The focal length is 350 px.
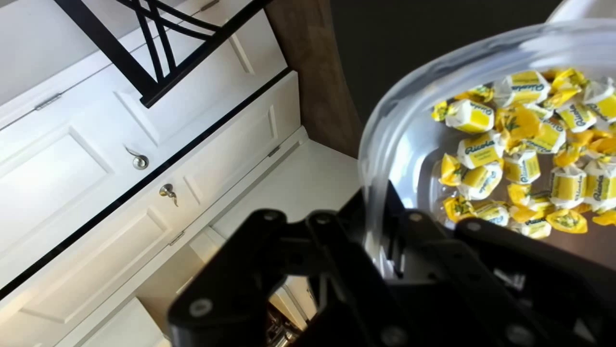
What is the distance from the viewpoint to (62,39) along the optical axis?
3.732 feet

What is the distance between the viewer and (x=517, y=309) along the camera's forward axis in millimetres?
75

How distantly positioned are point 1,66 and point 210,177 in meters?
0.867

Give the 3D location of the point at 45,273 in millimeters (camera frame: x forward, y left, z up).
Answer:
(1334, 997, -373)

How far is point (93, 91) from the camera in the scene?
48.75 inches

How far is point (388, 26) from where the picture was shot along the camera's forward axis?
0.412 meters

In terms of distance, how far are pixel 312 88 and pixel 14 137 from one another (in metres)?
1.199

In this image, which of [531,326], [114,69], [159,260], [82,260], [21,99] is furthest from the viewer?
[159,260]

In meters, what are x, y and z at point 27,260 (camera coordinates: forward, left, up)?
(1.300, 1.039, -0.314)

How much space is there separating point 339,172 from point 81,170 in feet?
3.964

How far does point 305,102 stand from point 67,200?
1.167 metres

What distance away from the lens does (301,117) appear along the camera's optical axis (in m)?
2.048

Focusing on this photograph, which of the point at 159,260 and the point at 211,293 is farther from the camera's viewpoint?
the point at 159,260

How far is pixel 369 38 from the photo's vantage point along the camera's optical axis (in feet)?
1.456

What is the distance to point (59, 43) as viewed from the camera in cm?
113.7

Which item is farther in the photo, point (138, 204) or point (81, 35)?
point (138, 204)

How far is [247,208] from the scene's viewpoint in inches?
75.71
